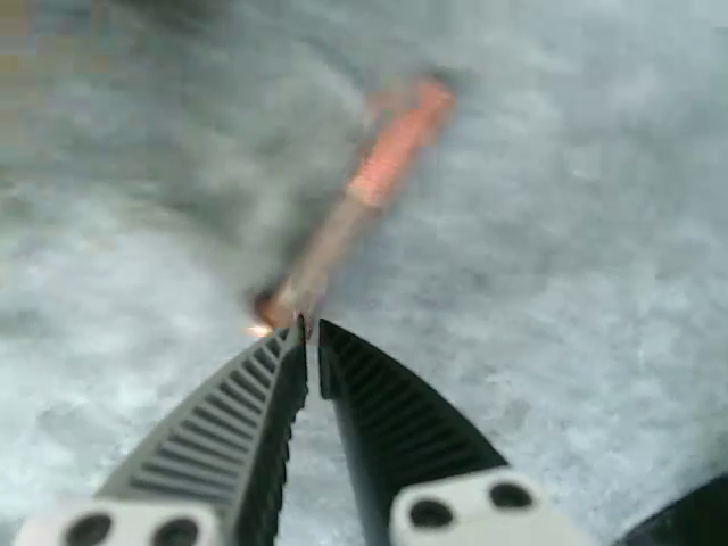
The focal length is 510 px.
> Distance of the point at (x=671, y=110) from the lens? (Unit: cm)
roughly 11.4 centimetres
> camera to the point at (x=555, y=416) longer than camera to the copper-coloured bolt at (x=375, y=175)?
yes
> Please tell me the depth of the point at (x=419, y=435) as seen from the camera. (Unit: cm)
roughly 9.3 centimetres
> Any idea how far the copper-coloured bolt at (x=375, y=175) is from the point at (x=147, y=175)? (Unit: cm)
roughly 5.3 centimetres
> Work out how far the point at (x=147, y=175) is from the camera's viewpoint. (Unit: cm)
roughly 12.0 centimetres
> Find the distance between the point at (x=705, y=238) and the point at (x=555, y=416). (Unit: cm)
roughly 6.8 centimetres
> What's the camera's distance to the point at (x=34, y=149)? (Unit: cm)
roughly 11.8 centimetres
> Estimate depth: the point at (x=705, y=238). (Unit: cm)
roughly 13.1 centimetres
